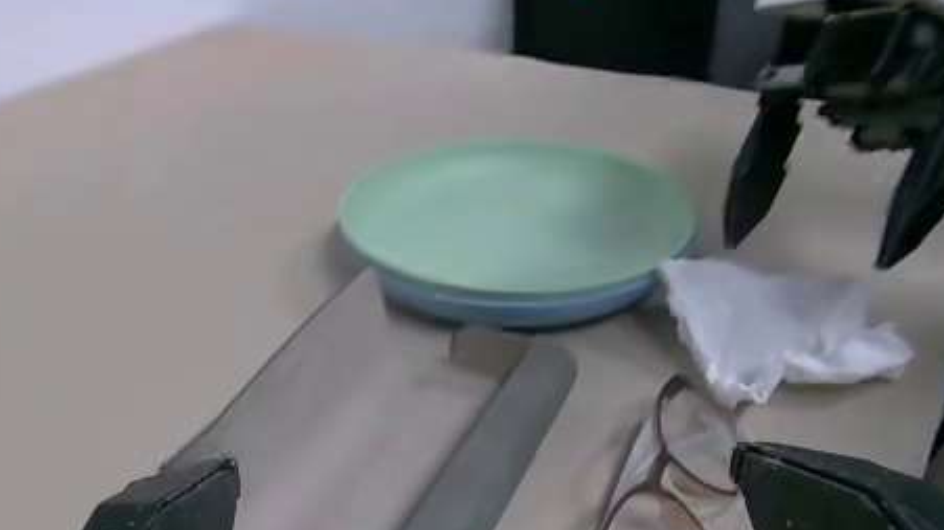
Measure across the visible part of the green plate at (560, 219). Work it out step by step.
True size: about 18.2 cm
Endpoints: (340, 219), (693, 219)
Size in pixels = 693 - 340 = 353 px
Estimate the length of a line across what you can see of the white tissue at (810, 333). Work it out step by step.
True size: about 9.7 cm
Endpoints: (681, 333), (896, 333)
Size in pixels = 896 - 681 = 215 px
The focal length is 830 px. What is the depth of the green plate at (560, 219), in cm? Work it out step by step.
Distance = focal length * true size / size in pixels = 830 * 18.2 / 353 = 42.8 cm
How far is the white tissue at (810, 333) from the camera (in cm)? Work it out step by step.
Distance = focal length * true size / size in pixels = 830 * 9.7 / 215 = 37.4 cm
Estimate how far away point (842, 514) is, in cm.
8.0
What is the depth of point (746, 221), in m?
0.384
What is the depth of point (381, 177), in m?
0.483
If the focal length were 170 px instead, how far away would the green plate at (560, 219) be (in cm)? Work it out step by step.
Distance = focal length * true size / size in pixels = 170 * 18.2 / 353 = 8.8 cm
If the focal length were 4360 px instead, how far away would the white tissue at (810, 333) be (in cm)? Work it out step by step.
Distance = focal length * true size / size in pixels = 4360 * 9.7 / 215 = 196.7 cm
